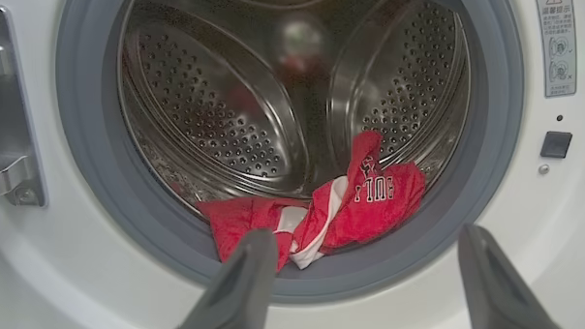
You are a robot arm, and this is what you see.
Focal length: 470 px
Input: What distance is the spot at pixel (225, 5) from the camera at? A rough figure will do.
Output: It's roughly 0.68 meters from the lens.
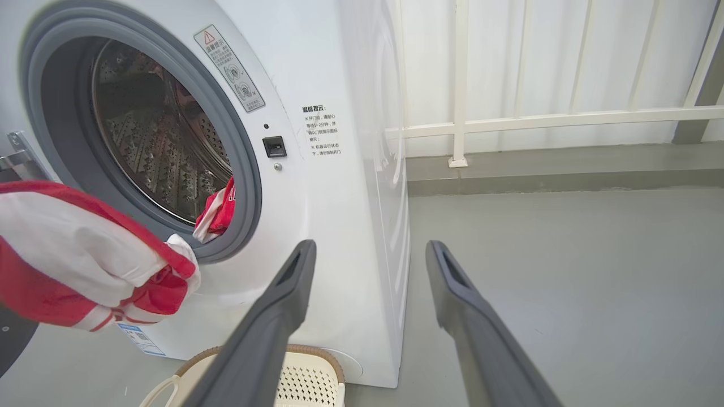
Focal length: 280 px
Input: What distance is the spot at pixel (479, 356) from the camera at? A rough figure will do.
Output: It's roughly 0.07 meters from the lens.
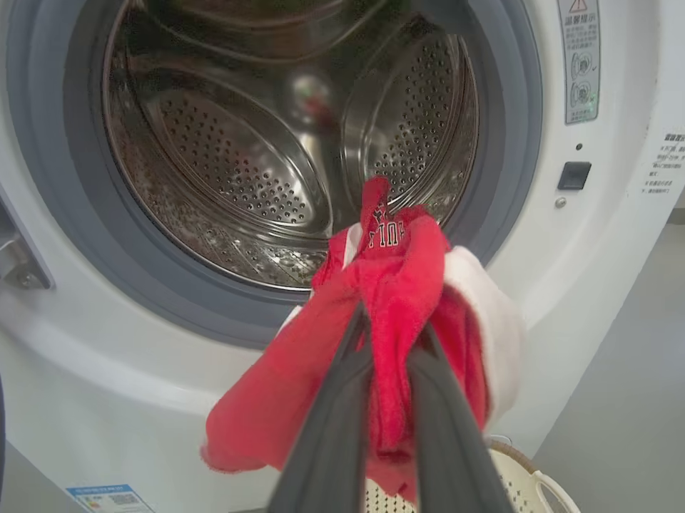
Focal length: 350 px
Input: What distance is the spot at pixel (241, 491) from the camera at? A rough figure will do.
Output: It's roughly 0.43 meters from the lens.
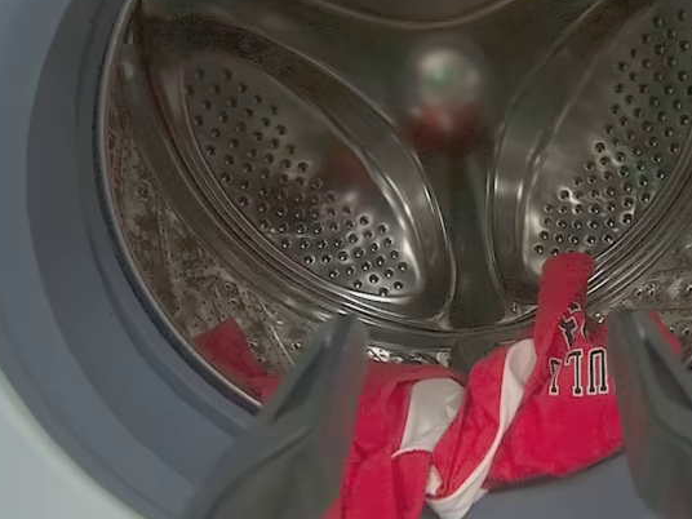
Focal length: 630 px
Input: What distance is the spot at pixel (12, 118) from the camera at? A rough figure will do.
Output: It's roughly 0.21 meters from the lens.
